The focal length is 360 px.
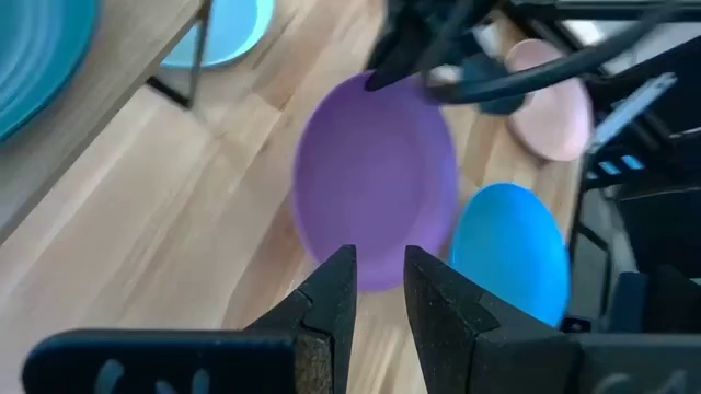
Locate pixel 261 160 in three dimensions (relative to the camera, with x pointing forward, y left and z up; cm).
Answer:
(34.2, 8.8, 3.9)

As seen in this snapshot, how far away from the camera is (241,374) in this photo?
3.6cm

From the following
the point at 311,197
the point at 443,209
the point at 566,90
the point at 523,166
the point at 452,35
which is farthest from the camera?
the point at 566,90

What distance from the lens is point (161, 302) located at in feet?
0.925

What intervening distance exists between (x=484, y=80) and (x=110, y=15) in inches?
7.93

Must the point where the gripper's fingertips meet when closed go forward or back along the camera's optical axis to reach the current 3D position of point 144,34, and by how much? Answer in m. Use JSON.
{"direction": "forward", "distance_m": 0.064}

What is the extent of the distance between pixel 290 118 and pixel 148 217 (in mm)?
161

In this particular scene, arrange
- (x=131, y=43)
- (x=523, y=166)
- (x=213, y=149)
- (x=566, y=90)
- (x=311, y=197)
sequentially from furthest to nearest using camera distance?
1. (x=566, y=90)
2. (x=523, y=166)
3. (x=213, y=149)
4. (x=311, y=197)
5. (x=131, y=43)

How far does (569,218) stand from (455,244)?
25.0 cm

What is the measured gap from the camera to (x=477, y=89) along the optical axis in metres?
0.210

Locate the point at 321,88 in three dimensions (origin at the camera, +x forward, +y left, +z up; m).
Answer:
(0.387, 0.034, 0.123)

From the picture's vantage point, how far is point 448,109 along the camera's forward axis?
0.470 m

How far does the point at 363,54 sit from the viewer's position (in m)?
0.423

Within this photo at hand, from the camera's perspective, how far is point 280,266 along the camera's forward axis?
1.087 feet

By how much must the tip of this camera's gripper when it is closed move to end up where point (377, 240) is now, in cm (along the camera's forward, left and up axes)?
(22.2, -1.3, -1.8)

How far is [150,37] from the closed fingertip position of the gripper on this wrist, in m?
0.163

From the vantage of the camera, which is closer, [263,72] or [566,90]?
[263,72]

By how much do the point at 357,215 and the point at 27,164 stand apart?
0.228 metres

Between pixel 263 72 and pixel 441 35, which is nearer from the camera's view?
pixel 441 35

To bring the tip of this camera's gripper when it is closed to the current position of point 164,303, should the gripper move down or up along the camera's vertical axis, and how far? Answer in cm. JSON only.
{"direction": "down", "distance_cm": 6.4}

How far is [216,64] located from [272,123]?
7.3 centimetres

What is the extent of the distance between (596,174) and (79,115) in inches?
37.43

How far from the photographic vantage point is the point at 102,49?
16.3cm

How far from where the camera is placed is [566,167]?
56.8cm

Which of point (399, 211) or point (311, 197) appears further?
point (399, 211)

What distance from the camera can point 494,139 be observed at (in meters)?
0.500

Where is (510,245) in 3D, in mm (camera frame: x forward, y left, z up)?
(468, -209, -60)
